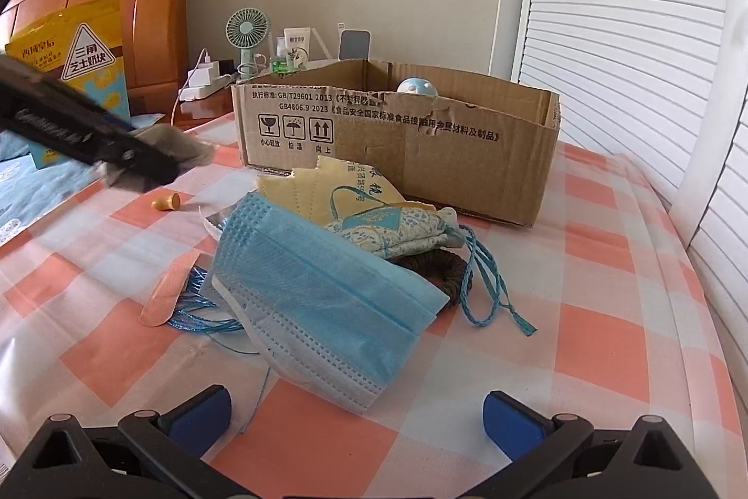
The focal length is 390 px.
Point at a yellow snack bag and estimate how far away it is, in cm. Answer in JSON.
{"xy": [75, 44], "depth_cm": 46.7}
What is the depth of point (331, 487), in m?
0.12
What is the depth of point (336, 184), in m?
0.24
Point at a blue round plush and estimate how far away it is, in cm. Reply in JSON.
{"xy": [413, 84], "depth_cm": 38.5}
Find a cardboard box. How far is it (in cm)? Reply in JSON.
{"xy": [475, 148], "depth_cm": 22.9}
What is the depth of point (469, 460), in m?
0.13
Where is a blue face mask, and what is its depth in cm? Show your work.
Location: (338, 319)
Edges: (214, 257), (408, 355)
Size in pixels = sqrt((408 - 214)^2 + (355 - 257)^2) = 217 px
Actual size: about 8.1 cm
Depth = focal length * actual size / size in pixels = 390 * 8.1 / 217 = 14.6 cm
